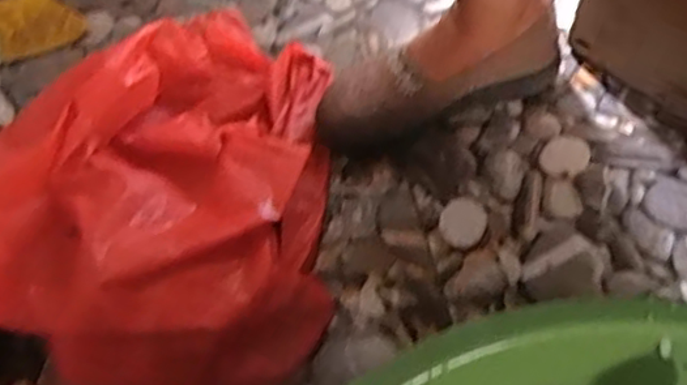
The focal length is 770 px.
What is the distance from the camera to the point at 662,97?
70.1 cm

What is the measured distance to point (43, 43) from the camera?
0.785 metres

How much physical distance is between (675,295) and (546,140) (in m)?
0.175

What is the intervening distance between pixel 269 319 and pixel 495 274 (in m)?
0.185

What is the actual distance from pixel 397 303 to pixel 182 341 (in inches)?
6.82

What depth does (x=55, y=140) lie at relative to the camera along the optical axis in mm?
586

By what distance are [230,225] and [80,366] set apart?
0.515ft

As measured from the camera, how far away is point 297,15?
0.796 metres

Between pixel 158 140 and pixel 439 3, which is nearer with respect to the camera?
pixel 158 140

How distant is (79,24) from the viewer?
0.800 meters

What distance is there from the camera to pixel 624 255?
24.75 inches

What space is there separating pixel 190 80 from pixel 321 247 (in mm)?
199

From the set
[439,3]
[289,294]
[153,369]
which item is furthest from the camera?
[439,3]

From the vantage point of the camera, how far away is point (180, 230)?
58.6 cm

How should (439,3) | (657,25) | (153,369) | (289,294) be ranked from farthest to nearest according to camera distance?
(439,3) → (657,25) → (289,294) → (153,369)

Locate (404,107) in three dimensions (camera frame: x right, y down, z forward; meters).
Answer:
(0.052, -0.072, 0.658)

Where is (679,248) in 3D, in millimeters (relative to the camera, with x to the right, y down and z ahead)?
(274, 46, 632)

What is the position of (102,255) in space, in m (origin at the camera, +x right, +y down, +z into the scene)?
(-0.169, 0.044, 0.534)

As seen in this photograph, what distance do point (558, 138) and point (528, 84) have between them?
0.065 m

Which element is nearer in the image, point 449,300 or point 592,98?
point 449,300

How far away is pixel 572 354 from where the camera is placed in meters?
0.431

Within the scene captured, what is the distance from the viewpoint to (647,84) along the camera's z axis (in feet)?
2.316
